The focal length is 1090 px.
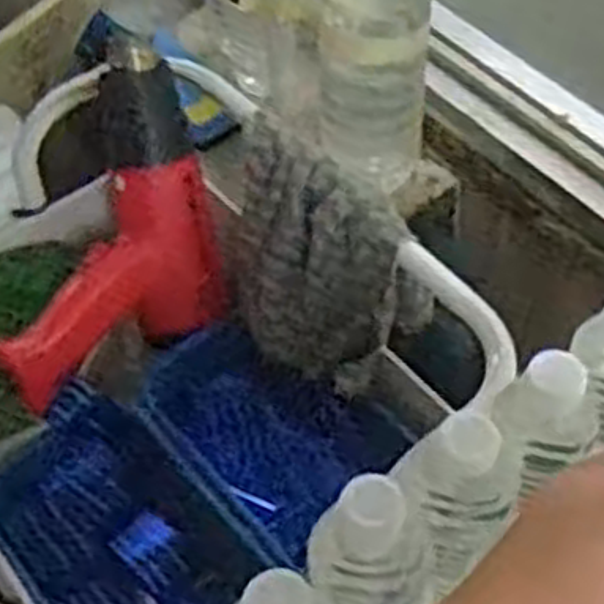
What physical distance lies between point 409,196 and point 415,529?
0.552 m

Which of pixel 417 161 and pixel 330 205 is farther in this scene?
pixel 417 161

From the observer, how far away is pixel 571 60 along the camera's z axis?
2.787 meters

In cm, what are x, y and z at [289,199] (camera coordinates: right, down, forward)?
(-0.8, -7.3, 77.8)

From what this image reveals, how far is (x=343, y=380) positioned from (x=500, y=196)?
0.258m

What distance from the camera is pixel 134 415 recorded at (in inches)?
32.00

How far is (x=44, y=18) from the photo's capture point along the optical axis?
105.5 centimetres

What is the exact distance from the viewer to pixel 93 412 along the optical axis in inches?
31.82

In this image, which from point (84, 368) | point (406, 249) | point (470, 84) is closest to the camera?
point (406, 249)

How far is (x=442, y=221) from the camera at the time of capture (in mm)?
977

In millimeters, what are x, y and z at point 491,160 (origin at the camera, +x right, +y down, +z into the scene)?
(167, -125, 947)

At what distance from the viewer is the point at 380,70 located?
837 millimetres

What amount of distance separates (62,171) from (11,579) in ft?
1.039

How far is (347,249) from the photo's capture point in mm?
770

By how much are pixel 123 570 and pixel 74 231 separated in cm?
28.1

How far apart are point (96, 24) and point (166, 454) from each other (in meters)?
0.556

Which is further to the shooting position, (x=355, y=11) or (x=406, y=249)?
(x=355, y=11)

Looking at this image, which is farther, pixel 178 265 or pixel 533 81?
pixel 533 81

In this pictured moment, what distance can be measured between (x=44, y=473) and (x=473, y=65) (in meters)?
0.484

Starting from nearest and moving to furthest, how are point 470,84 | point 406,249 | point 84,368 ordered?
point 406,249 → point 84,368 → point 470,84

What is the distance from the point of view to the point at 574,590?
0.322 metres

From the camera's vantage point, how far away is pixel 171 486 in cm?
81.3

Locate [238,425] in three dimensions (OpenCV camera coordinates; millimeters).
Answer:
(-45, 91, 831)
